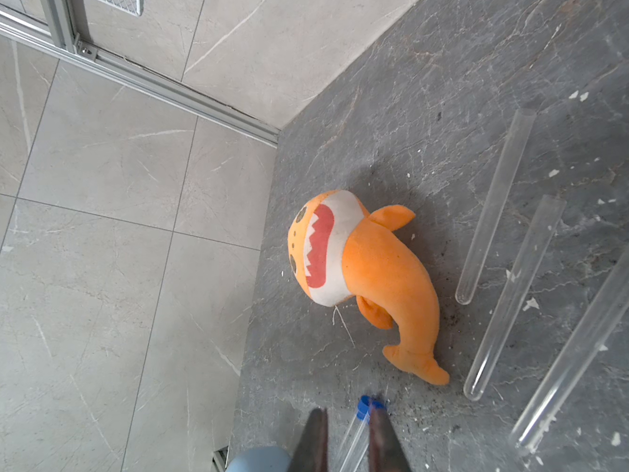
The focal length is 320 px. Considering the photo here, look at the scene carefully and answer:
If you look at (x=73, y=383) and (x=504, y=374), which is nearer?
(x=504, y=374)

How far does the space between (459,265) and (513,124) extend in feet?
0.381

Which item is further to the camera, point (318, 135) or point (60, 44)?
point (60, 44)

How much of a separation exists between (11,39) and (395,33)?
0.694 metres

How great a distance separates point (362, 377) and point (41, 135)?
705 mm

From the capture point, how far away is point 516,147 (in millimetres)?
234

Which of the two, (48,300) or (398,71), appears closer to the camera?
(398,71)

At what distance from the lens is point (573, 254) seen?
7.35 inches

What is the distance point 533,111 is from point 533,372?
181 millimetres

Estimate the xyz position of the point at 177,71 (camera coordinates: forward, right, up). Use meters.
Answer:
(0.708, -0.277, 0.318)

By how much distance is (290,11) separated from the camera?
50.0cm

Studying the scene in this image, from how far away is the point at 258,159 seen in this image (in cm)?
82.9

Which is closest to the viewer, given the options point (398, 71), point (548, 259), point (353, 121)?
point (548, 259)

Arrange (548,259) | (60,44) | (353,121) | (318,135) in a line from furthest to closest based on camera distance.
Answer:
1. (60,44)
2. (318,135)
3. (353,121)
4. (548,259)

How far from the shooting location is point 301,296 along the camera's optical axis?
524 millimetres

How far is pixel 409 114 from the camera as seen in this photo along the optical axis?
366mm

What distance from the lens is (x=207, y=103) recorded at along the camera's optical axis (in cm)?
76.8

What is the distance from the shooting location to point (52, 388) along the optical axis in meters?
0.622

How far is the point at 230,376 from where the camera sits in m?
0.749

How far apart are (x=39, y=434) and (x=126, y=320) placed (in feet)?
0.678

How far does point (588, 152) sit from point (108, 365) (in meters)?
0.790

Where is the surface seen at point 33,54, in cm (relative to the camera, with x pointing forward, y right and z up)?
(66.4, -51.2, 31.3)

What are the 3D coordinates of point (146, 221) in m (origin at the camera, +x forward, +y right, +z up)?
(0.711, -0.342, 0.027)
